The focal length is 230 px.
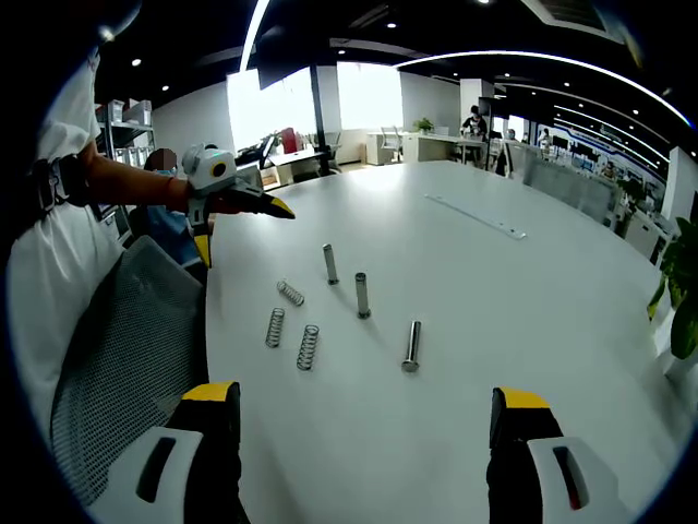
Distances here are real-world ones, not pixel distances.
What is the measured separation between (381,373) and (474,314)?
0.457 feet

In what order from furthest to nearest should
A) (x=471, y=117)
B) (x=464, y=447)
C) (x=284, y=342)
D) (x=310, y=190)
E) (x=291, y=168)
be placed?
(x=471, y=117) > (x=291, y=168) > (x=310, y=190) > (x=284, y=342) > (x=464, y=447)

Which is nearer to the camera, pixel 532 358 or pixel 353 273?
pixel 532 358

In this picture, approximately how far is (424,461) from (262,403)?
157 millimetres

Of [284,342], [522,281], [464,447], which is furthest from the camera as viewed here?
[522,281]

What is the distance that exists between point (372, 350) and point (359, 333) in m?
0.03

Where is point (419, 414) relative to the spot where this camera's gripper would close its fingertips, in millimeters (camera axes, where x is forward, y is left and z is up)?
(48, -49, -57)

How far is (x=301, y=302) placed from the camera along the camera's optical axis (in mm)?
294

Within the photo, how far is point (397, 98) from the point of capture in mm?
3920

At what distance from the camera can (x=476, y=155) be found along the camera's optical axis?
347.9 cm

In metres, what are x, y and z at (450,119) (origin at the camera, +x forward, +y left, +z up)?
(4.564, -2.371, 4.079)

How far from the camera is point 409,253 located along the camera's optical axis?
0.37 metres

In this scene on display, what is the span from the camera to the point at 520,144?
1242 millimetres

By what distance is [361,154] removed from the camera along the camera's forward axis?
14.644 feet

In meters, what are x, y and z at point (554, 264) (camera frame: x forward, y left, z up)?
(0.324, -0.374, 0.026)

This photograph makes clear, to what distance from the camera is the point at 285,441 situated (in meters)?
0.16

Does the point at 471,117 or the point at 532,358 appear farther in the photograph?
the point at 471,117

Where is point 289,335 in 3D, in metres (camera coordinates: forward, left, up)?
(0.254, 0.080, -0.066)

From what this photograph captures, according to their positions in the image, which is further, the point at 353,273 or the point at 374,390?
the point at 353,273

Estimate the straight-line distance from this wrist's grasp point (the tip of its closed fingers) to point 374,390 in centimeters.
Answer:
8.4

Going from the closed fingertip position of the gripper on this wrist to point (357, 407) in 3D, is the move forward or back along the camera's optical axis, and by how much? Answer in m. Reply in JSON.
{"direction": "forward", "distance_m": 0.059}

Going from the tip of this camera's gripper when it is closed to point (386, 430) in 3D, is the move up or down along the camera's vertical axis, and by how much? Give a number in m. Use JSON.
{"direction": "down", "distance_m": 0.067}

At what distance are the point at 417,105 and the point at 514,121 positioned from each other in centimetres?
227.8

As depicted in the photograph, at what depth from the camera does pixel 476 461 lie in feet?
0.42

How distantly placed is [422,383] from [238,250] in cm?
41.7

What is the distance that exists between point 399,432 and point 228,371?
0.19 meters

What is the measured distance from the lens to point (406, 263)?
35.1 cm
